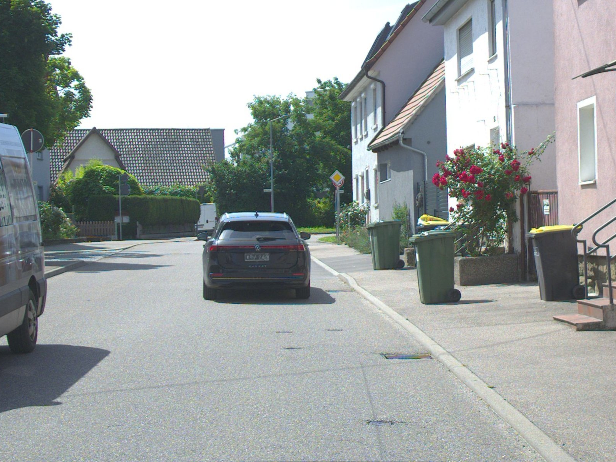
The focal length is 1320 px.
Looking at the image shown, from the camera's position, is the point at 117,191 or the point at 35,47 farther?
the point at 117,191

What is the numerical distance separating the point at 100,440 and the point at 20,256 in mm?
4464

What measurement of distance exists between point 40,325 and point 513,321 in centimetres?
581

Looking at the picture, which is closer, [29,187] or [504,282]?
[29,187]

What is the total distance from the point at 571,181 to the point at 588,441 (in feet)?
39.2

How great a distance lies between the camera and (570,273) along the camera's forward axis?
18.3 m

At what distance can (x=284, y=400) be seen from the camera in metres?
10.5

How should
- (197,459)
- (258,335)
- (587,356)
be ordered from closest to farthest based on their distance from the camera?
(197,459) → (587,356) → (258,335)

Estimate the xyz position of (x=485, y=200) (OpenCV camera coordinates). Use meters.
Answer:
(3.08, -0.53, 22.85)

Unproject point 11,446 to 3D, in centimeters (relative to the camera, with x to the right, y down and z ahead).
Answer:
(-192, 139, 860)

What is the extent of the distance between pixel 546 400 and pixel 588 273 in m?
8.23

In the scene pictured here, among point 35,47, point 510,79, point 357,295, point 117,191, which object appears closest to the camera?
point 357,295

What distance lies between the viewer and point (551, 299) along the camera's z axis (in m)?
18.7

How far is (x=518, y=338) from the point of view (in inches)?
571

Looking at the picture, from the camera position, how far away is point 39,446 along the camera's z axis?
8489mm

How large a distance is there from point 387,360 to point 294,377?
1.52m

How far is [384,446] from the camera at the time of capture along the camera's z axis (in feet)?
28.3

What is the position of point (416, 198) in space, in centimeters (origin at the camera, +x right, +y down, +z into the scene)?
(306, -90, 3723)

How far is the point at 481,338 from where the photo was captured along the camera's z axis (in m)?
14.8

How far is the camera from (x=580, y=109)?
63.8 feet

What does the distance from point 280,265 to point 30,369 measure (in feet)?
28.0

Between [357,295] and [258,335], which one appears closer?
[258,335]

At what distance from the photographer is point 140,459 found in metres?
8.11
